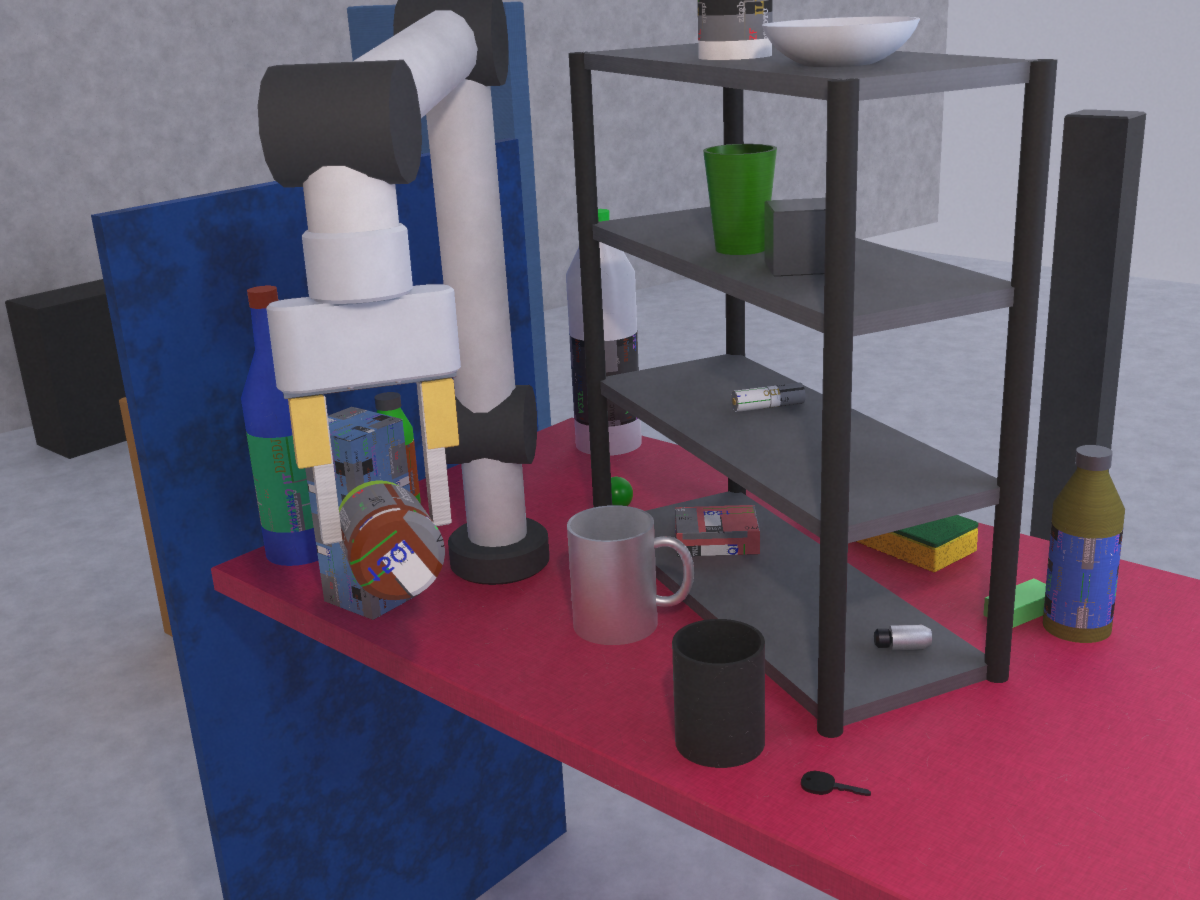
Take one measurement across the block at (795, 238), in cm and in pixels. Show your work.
Actual span ≈ 6.3 cm
Opposite edges: (795, 199), (795, 275)
Span in pixels = 275 - 199 = 76 px
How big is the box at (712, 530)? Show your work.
Actual span ≈ 8.6 cm
Opposite edges: (676, 532), (759, 529)
Span in pixels = √((759 - 676)² + (532 - 529)²) = 83 px
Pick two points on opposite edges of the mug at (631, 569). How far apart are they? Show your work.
Actual span ≈ 13.0 cm
Opposite edges: (627, 506), (636, 641)
Span in pixels = √((636 - 627)² + (641 - 506)²) = 135 px
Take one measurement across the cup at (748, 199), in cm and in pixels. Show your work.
Actual span ≈ 5.4 cm
Opposite edges: (709, 199), (770, 199)
Span in pixels = 770 - 709 = 61 px
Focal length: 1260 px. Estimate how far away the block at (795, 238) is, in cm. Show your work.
Depth = focal length · actual span / span in pixels = 1260 · 6.3 / 76 = 104.4 cm
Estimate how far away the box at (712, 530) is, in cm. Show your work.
Depth = focal length · actual span / span in pixels = 1260 · 8.6 / 83 = 130.6 cm
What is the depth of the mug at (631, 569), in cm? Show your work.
Depth = focal length · actual span / span in pixels = 1260 · 13.0 / 135 = 121.3 cm
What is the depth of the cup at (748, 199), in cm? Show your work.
Depth = focal length · actual span / span in pixels = 1260 · 5.4 / 61 = 111.5 cm
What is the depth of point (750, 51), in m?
1.065
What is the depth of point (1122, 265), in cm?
237.1
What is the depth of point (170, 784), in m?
2.307
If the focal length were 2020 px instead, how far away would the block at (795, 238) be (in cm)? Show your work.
Depth = focal length · actual span / span in pixels = 2020 · 6.3 / 76 = 167.4 cm
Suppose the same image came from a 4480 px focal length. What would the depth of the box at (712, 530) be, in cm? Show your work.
Depth = focal length · actual span / span in pixels = 4480 · 8.6 / 83 = 464.2 cm
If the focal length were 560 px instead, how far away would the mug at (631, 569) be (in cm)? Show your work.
Depth = focal length · actual span / span in pixels = 560 · 13.0 / 135 = 53.9 cm
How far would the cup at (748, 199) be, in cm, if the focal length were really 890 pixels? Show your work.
Depth = focal length · actual span / span in pixels = 890 · 5.4 / 61 = 78.8 cm
